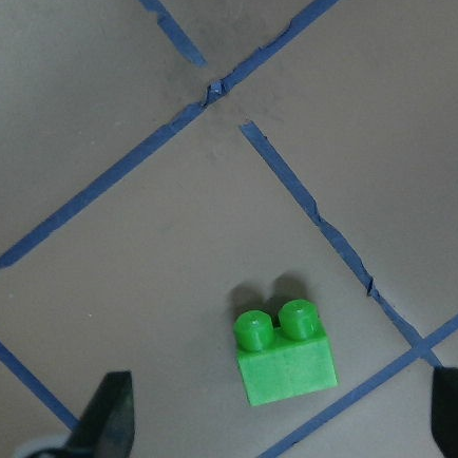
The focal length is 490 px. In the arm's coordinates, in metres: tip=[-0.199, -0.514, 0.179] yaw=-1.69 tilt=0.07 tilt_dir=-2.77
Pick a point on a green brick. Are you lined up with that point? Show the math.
Green brick: at (284, 358)
Going straight down, the gripper lands at: (252, 247)
Error right in the image ~ 0.018 m
Error up in the image ~ -0.069 m
Image right, in the arm's axes = (cos(yaw), sin(yaw)) = (cos(-1.69), sin(-1.69)) = (-0.119, -0.993)
Image up, in the arm's axes = (-sin(yaw), cos(yaw)) = (0.993, -0.119)
Move = error right * image right + error up * image up = 0.018 * (-0.119, -0.993) + (-0.069) * (0.993, -0.119) = (-0.071, -0.010) m
New position = tip + move = (-0.199, -0.514) + (-0.071, -0.010) = (-0.270, -0.524) m
Distance to move = sqrt((-0.071)**2 + (-0.010)**2) = 0.072 m
Lined up (within 0.02 m)? 0.072 >= 0.02, so no
